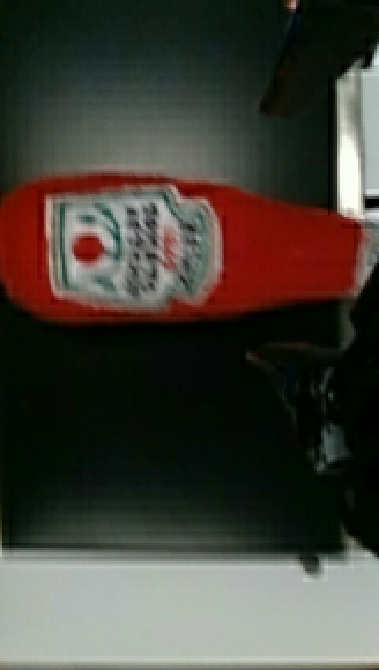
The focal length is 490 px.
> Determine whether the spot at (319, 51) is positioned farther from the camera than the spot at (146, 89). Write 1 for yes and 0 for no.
0
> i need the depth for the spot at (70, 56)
about 28.9 centimeters
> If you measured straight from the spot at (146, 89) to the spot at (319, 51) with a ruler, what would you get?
about 17.7 centimeters
